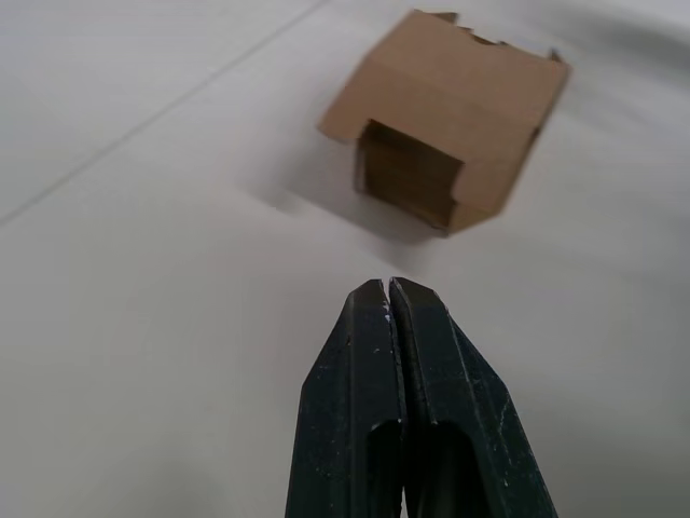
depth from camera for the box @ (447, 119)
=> 21.0 centimeters
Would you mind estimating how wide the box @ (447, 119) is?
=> 9.7 centimeters
